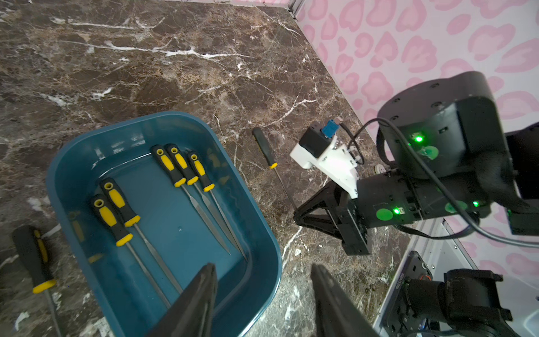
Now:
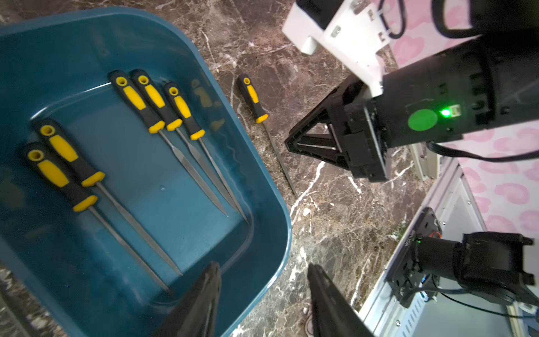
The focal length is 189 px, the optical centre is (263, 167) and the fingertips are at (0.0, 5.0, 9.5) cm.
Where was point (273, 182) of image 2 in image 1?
[267, 225]
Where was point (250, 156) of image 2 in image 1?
[248, 203]
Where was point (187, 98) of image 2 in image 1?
[203, 161]
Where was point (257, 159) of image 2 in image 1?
[254, 206]
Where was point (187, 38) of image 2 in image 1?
[205, 123]
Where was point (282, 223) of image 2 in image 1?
[274, 258]
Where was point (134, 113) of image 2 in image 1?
[165, 173]
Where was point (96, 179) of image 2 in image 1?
[134, 221]
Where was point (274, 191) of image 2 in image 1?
[268, 231]
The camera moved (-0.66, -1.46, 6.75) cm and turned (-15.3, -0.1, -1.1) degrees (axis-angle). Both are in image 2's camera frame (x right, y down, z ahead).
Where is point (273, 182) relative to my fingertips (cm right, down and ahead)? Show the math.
In image 1: (267, 225)
Lens distortion: small, but non-square pixels can throw off triangulation
Depth ~ 18.4 cm
Right of the camera ~ 0.9 cm
Down from the camera ~ 1.3 cm
Offset = (right, down, depth) - fingertips = (0.9, 1.3, 18.4) - (0.0, 5.0, 9.5) = (0.9, -3.7, 8.9) cm
Between the fingers? no
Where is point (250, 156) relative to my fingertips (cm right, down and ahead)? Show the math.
In image 1: (248, 203)
Lens distortion: small
Without the rotation = (248, 203) rotated by (15.3, 0.1, 1.1) degrees = (248, 152)
Shift in y = 152 - 156 = -4 px, too small to triangulate
Depth ~ 18.4 cm
Right of the camera = (x - centre x) * depth / focal length = (250 - 263) * 18.4 / 189 = -1.3 cm
Down from the camera = (y - centre y) * depth / focal length = (156 - 167) * 18.4 / 189 = -1.1 cm
Offset = (right, down, depth) - fingertips = (-1.3, -1.1, 18.4) - (0.0, 5.0, 9.5) = (-1.3, -6.1, 8.9) cm
Between the fingers? no
